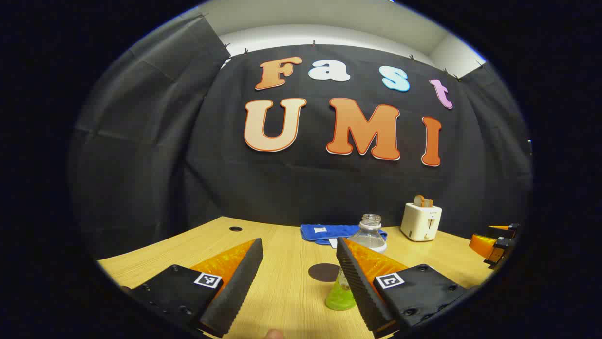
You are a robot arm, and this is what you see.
(1) how far away is the dark round coaster at (324,272) from the camera in this shot
Measure in cm. Tell me briefly.
Solution: Roughly 31.4 cm.
(2) Give the depth of the point at (221,222) relative to the camera. Measure in cm. Tell me briefly.
Solution: Roughly 61.6 cm.
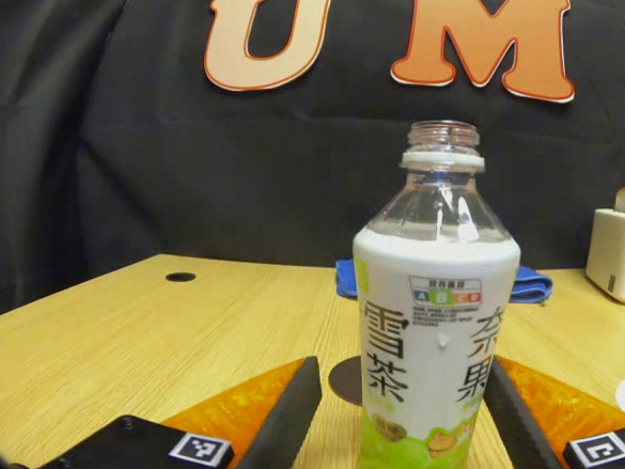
(3) how far away is the point at (161,262) from the camera in this shot
Measure in cm. Tell me briefly.
Solution: Roughly 67.2 cm.
(4) Give the depth of the point at (187,228) relative to the camera. Measure in cm. Tell me briefly.
Solution: Roughly 70.0 cm.
